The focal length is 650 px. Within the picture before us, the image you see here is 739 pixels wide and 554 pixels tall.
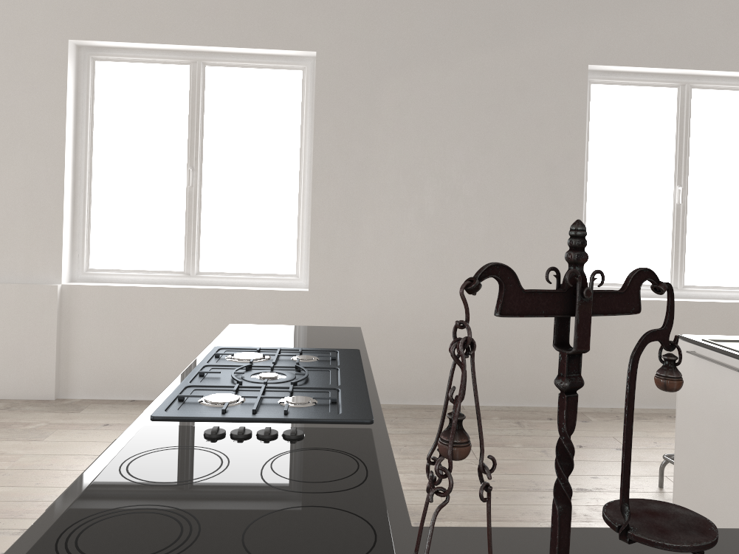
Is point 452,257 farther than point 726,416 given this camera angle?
Yes

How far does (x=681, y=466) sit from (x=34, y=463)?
3.25 metres

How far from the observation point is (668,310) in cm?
91

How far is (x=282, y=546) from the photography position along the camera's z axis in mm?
959

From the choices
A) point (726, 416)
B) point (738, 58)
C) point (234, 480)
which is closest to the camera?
point (234, 480)

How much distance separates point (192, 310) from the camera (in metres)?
4.82

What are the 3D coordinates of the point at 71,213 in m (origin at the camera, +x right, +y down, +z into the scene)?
(-2.22, -0.47, 4.84)

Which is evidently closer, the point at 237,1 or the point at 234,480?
the point at 234,480

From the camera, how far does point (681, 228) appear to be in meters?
5.13

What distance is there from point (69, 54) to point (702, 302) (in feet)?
16.7

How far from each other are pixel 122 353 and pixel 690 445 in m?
3.73

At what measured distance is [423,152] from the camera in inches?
189

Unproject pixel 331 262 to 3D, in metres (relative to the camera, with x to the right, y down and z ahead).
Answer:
(-0.28, -0.11, 4.84)

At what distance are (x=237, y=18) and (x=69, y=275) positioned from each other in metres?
2.27

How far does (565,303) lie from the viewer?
80cm

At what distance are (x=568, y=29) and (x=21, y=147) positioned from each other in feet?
13.5

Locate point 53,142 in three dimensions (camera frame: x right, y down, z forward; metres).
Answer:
(-2.28, -0.97, 4.66)

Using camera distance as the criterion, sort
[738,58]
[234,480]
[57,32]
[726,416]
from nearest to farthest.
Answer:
1. [234,480]
2. [726,416]
3. [57,32]
4. [738,58]

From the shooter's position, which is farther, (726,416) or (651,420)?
(651,420)

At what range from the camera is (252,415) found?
1565 mm

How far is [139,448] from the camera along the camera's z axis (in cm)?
132

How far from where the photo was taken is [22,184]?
4668 millimetres

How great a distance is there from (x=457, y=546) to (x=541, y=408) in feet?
13.7
